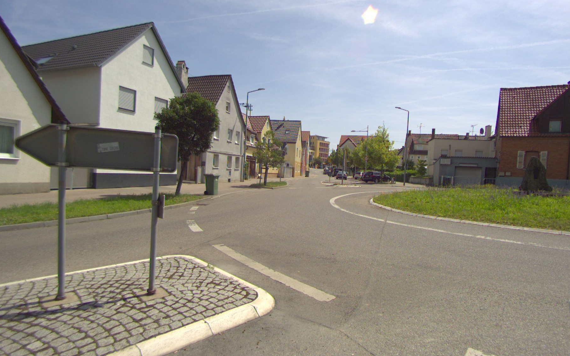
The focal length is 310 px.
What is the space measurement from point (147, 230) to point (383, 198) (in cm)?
1063

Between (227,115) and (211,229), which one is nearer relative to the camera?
(211,229)

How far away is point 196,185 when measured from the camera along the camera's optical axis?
20591 millimetres

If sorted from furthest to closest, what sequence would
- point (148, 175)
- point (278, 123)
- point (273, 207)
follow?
point (278, 123) > point (273, 207) > point (148, 175)

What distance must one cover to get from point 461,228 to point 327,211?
4173 mm

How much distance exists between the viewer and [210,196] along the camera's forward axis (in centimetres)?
1476

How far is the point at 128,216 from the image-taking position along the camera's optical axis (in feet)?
28.4

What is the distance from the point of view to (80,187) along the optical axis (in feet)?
49.3

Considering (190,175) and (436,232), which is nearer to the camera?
(436,232)

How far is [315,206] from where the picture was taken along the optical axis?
12261 millimetres

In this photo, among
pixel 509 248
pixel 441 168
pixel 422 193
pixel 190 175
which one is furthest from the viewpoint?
pixel 441 168

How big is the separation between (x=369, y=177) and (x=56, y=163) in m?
40.9

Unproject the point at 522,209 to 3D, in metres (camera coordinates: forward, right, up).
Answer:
(10.17, 7.70, -0.99)

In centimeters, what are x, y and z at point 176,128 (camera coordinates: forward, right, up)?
(1230, -431, 190)

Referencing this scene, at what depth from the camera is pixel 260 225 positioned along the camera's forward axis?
25.6 feet

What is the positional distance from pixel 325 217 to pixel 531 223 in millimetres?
5647

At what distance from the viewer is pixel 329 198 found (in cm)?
1541

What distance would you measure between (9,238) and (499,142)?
3384 centimetres

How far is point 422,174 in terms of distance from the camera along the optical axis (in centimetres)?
4045

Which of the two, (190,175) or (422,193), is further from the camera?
(190,175)

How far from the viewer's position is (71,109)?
16143 mm

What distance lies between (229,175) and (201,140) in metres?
13.6

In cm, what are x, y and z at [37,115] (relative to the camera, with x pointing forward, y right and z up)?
(1270, -1018, 248)
